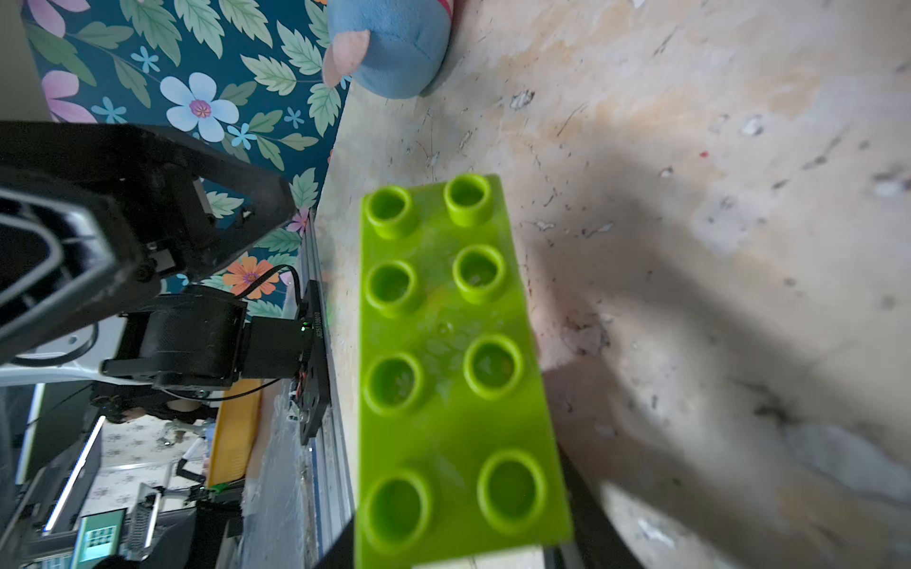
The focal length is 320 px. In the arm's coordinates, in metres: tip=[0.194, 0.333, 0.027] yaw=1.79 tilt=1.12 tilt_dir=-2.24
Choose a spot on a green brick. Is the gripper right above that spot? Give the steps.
Green brick: pixel (419, 443)
Spot straight below the gripper: (514, 453)
Error right in the image ≈ 0.034 m, ignoring height (the point only appears left of the landing spot because of the viewpoint)
Error up in the image ≈ 0.011 m
Image right, in the arm's axes = (cos(yaw), sin(yaw)) = (cos(1.79), sin(1.79)) = (-0.217, 0.976)
Image up, in the arm's axes = (-sin(yaw), cos(yaw)) = (-0.976, -0.217)
Move = error right × image right + error up × image up = 0.034 × (-0.217, 0.976) + 0.011 × (-0.976, -0.217) = (-0.018, 0.031) m
Goal = tip + move = (0.194, 0.333) + (-0.018, 0.031) = (0.176, 0.364) m
Length of the move = √((-0.018)² + 0.031²) = 0.036 m
Lined up (within 0.02 m)? 0.036 ≥ 0.02, so no
